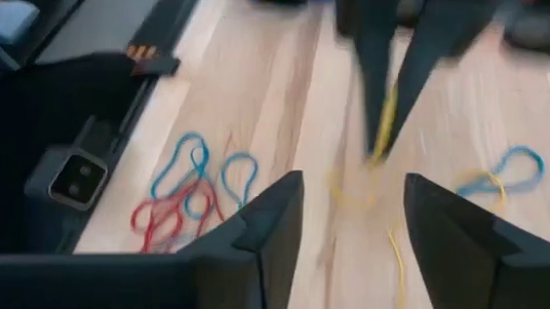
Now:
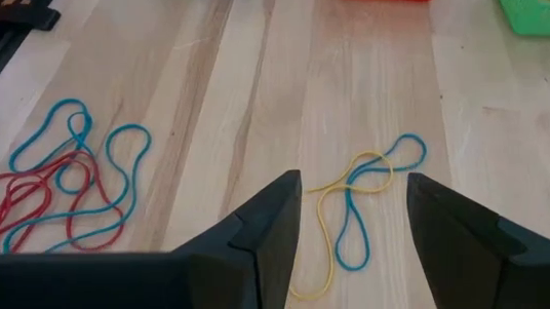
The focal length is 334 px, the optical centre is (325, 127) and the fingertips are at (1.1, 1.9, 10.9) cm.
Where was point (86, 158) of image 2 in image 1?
[206, 186]
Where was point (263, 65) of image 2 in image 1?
[354, 89]
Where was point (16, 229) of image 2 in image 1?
[159, 248]
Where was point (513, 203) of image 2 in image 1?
out of view
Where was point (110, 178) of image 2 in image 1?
[226, 202]
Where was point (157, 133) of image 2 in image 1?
[262, 161]
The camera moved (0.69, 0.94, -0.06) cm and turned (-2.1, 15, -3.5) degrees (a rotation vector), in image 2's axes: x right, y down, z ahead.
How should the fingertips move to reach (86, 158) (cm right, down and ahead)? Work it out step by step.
Same point in image 1: (206, 186)
Lens distortion: small
With the camera's turn undone = (206, 186) rotated by (2.1, -15, 3.5) degrees = (92, 170)
Disparity in y = 170 − 158 = 12 px
Pixels from centre = 170 − 127 = 43 px
Depth = (focal length × move down − pixels from centre × move ahead) ÷ disparity = (334 × 0.94 − 43 × (-0.06)) ÷ 12 = (313.96 − (-2.58)) ÷ 12 = 316.54 ÷ 12 = 26.4 cm
Right of the camera ≈ -19.1 cm
Down from the camera ≈ 2.5 cm
From the fingertips = (right, down, depth) − fingertips = (-19.1, 2.5, 26.4) − (1.1, 1.9, 10.9) = (-20.2, 0.6, 15.5) cm
Is that point where the fingertips would close? no
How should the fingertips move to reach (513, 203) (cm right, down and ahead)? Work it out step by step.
Same point in image 1: out of view, so can't triangulate
Depth by eye ≈ 29.6 cm
Right of the camera ≈ 16.9 cm
Down from the camera ≈ 6.8 cm
From the fingertips = (right, down, depth) − fingertips = (16.9, 6.8, 29.6) − (1.1, 1.9, 10.9) = (15.8, 4.9, 18.7) cm
Is that point where the fingertips would close? no
